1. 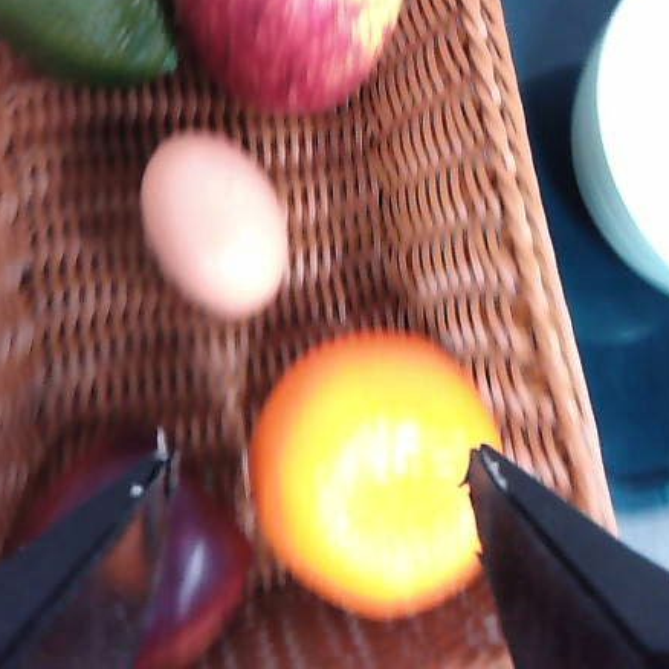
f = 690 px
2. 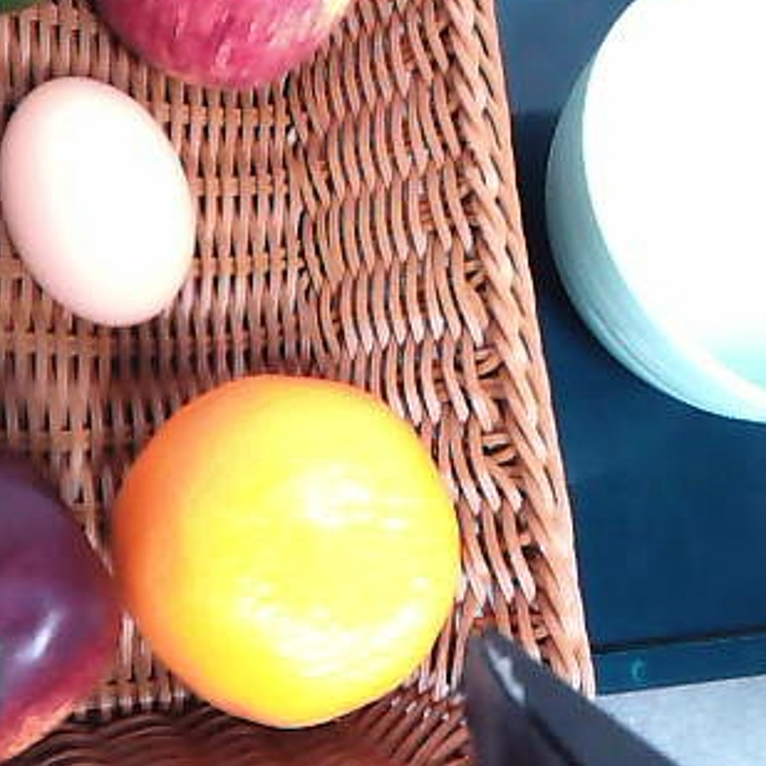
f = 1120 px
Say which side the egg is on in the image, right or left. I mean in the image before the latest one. Left
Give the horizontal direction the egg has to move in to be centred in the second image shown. Right
